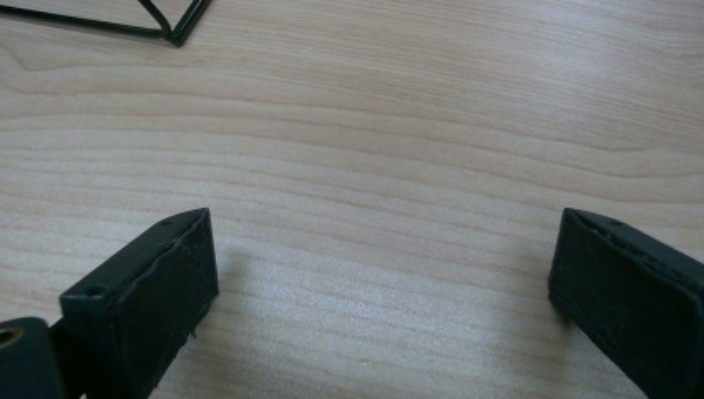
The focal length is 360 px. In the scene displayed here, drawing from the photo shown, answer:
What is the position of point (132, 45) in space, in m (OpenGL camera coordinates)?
(-0.086, 0.060, -0.140)

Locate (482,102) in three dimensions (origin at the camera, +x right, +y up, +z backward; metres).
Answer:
(0.046, 0.034, -0.127)

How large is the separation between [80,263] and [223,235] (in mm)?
40

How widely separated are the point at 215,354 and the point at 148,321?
0.035m

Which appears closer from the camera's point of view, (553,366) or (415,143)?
(553,366)

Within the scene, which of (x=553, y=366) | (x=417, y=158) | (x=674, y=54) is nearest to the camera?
(x=553, y=366)

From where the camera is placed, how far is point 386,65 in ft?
0.442

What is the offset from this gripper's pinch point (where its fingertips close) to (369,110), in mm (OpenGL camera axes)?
(-3, 37, -13)

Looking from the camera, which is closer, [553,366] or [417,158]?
[553,366]

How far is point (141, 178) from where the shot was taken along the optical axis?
0.372ft

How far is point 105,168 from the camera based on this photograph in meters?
0.115

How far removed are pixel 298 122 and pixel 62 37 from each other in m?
0.106

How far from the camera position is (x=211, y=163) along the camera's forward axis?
0.379 feet

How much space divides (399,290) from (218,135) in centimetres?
7.7

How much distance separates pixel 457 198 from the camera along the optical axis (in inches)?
4.33

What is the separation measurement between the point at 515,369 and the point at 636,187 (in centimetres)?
7.0

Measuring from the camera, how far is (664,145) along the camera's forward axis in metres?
0.118

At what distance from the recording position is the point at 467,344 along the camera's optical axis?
3.59 inches

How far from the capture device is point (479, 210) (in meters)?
0.108

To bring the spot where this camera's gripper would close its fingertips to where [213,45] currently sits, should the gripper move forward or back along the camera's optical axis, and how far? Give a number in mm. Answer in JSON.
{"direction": "forward", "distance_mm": 28}

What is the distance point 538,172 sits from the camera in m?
0.114

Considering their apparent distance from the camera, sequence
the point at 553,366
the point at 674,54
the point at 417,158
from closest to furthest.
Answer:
the point at 553,366 < the point at 417,158 < the point at 674,54

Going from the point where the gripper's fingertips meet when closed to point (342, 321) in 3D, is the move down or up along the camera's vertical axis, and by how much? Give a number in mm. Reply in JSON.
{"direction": "down", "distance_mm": 25}

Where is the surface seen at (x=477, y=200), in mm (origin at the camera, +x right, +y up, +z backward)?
(38, 0, -109)

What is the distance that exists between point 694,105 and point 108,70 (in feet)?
0.696

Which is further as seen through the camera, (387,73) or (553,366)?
(387,73)

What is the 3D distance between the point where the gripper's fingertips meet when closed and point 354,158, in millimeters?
21
